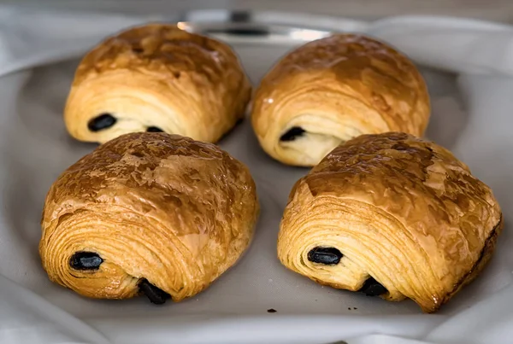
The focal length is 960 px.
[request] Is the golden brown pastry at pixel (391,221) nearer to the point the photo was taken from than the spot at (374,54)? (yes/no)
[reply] yes
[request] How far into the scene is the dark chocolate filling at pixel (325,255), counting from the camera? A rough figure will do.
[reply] 39 cm
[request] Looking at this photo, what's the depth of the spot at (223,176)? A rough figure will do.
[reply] 42 cm
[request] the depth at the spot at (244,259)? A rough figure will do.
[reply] 42 cm
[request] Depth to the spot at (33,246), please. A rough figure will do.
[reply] 42 cm
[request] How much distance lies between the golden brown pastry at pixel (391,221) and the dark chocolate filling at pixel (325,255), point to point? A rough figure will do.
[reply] 3 cm
